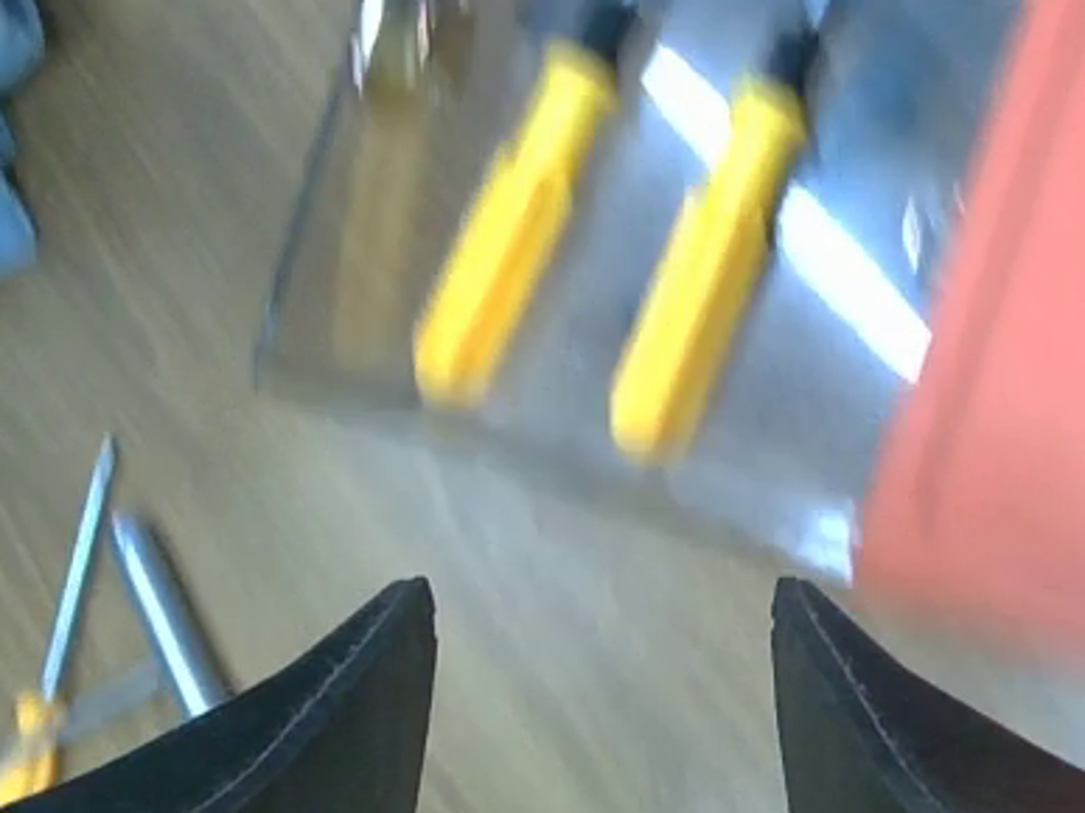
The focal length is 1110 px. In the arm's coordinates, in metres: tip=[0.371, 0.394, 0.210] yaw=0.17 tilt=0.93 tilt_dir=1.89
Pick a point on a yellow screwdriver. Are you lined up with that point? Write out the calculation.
Yellow screwdriver: at (716, 250)
Going straight down, the gripper lands at: (756, 553)
Gap right in the picture ≈ -0.007 m
Gap up in the picture ≈ 0.087 m
Picture right, in the arm's axes = (cos(yaw), sin(yaw)) = (cos(0.17), sin(0.17)) = (0.986, 0.169)
Picture up, in the arm's axes = (-sin(yaw), cos(yaw)) = (-0.169, 0.986)
Move = gap right × picture right + gap up × picture up = -0.007 × (0.986, 0.169) + 0.087 × (-0.169, 0.986) = (-0.022, 0.085) m
New position = tip + move = (0.371, 0.394) + (-0.022, 0.085) = (0.349, 0.479) m
Length of the move = √((-0.022)² + 0.085²) = 0.088 m
Lined up (within 0.02 m)? 0.088 ≥ 0.02, so no
